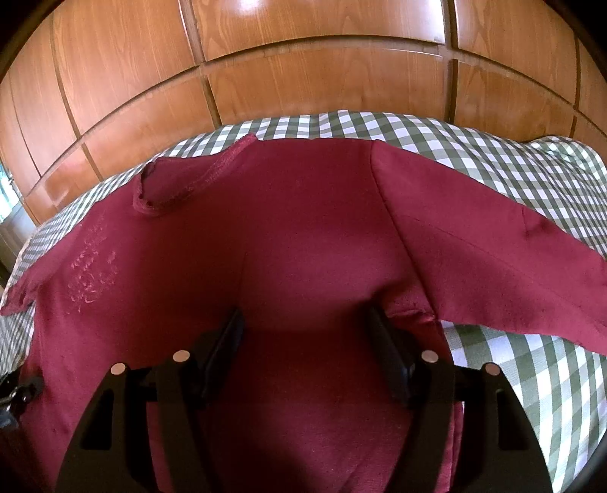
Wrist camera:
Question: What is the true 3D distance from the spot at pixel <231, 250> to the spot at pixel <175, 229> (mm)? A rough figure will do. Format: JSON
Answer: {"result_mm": 65}

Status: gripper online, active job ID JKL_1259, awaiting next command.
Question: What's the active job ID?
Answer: JKL_1259

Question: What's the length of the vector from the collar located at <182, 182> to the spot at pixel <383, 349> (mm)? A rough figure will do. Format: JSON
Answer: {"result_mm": 227}

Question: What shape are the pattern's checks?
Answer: Small squares

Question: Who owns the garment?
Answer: Can't tell from the photo

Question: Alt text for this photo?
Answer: A dark red long-sleeved top lies on green and white checked fabric, with black grippers in front and wood paneling behind.

